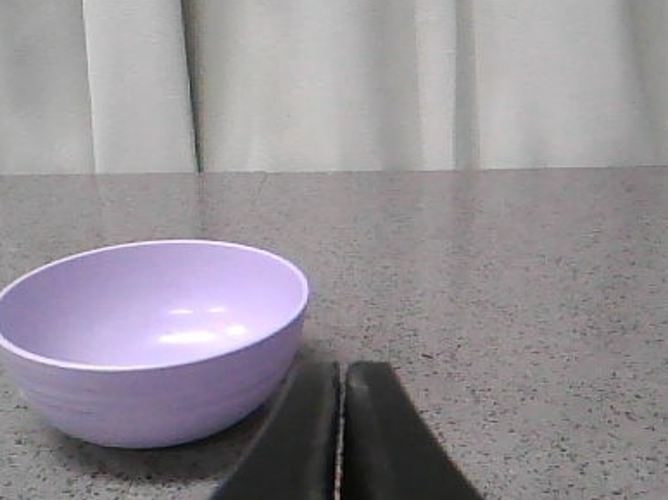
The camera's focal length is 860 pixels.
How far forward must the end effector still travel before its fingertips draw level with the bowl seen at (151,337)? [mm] 266
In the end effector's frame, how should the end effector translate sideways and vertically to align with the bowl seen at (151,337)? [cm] 9.0 left, then 13.2 down
